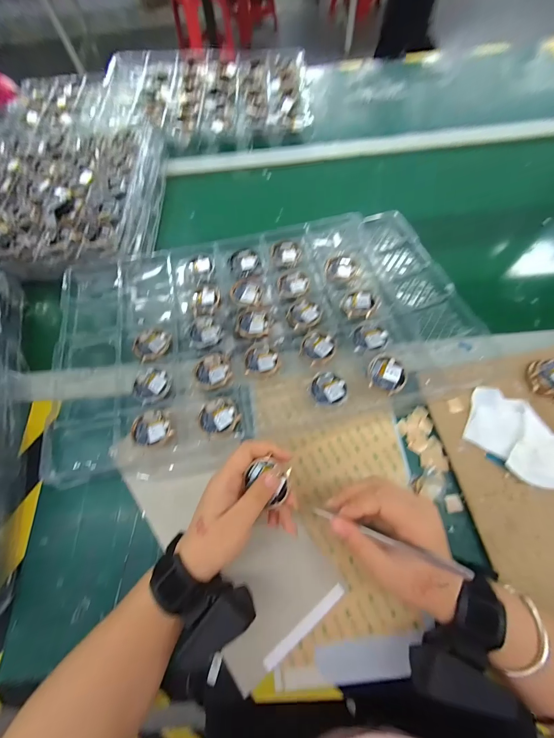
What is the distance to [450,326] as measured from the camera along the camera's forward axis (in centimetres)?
37.1

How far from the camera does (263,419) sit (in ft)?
1.155

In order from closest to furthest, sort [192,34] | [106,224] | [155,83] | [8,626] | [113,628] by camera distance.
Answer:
1. [113,628]
2. [8,626]
3. [106,224]
4. [155,83]
5. [192,34]

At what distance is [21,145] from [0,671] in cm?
77.0

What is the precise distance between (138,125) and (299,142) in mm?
309

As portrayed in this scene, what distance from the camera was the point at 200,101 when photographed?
60.2 centimetres

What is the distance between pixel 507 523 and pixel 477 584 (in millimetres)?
82

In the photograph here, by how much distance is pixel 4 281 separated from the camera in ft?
1.393

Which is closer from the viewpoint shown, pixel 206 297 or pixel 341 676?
pixel 341 676

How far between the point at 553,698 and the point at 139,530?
382mm

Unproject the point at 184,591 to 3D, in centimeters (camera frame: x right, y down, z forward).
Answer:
(-7.7, 18.5, 23.9)

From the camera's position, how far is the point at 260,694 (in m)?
0.260

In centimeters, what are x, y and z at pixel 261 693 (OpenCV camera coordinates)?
(-1.4, 29.4, 26.0)

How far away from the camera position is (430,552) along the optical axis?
8.63 inches

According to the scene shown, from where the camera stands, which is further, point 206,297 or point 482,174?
point 482,174

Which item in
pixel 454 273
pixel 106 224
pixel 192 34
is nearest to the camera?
pixel 106 224

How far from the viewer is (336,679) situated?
0.853 ft

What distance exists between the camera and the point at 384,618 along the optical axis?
27.4 centimetres

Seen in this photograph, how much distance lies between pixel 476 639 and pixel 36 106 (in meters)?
1.180

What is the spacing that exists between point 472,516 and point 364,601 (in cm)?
14.0

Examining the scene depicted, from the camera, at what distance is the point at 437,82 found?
63.4cm

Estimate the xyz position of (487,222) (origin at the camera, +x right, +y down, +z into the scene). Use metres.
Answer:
(0.511, -0.357, 0.697)
